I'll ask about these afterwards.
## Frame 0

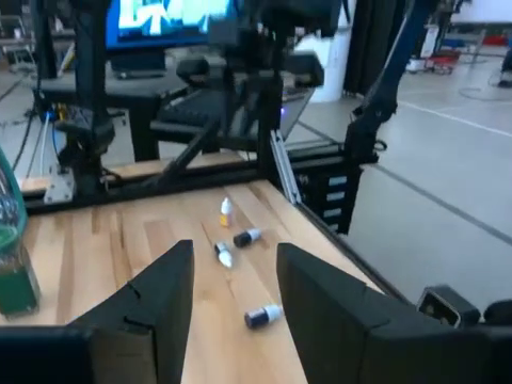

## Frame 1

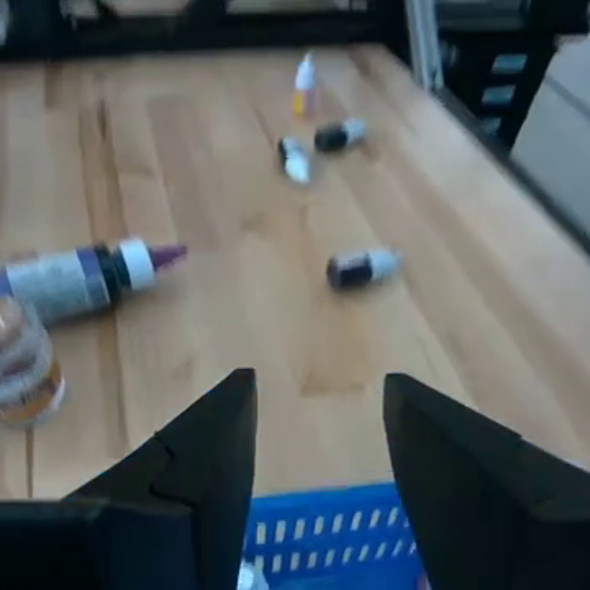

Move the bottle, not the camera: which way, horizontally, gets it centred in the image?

right

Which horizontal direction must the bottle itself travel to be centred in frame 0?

right

